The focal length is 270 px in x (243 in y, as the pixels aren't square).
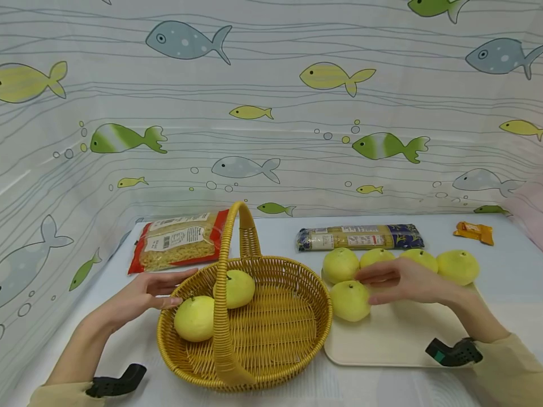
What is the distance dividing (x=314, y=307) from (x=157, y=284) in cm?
27.8

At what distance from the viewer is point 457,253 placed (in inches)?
18.65

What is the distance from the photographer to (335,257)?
496mm

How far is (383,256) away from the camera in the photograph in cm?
48.6

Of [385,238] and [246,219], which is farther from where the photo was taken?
[385,238]

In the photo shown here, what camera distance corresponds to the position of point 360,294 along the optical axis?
42.3 cm

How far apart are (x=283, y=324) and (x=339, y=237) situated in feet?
0.810

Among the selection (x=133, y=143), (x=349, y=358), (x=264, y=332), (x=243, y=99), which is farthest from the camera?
(x=133, y=143)

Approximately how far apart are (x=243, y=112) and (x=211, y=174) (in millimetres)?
186

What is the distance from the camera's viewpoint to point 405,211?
691mm

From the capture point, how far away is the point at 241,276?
46.9cm

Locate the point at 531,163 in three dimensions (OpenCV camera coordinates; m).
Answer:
(0.566, -0.098, 0.534)

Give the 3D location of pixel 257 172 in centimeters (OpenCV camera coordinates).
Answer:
(-3.2, -8.5, 65.6)

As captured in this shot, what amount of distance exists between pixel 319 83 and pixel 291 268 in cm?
41.1

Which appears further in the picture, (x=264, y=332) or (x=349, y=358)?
(x=264, y=332)

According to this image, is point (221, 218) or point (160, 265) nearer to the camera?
point (160, 265)

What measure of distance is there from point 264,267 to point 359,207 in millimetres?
323

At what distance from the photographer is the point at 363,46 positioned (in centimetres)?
48.7

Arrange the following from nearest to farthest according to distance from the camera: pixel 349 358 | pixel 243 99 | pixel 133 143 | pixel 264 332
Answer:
pixel 349 358 < pixel 264 332 < pixel 243 99 < pixel 133 143

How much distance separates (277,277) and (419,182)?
428 millimetres

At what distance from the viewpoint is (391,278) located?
0.461 meters

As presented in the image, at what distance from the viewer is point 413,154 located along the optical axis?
593 millimetres

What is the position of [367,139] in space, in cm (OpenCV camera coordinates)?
(21.7, -16.3, 58.6)
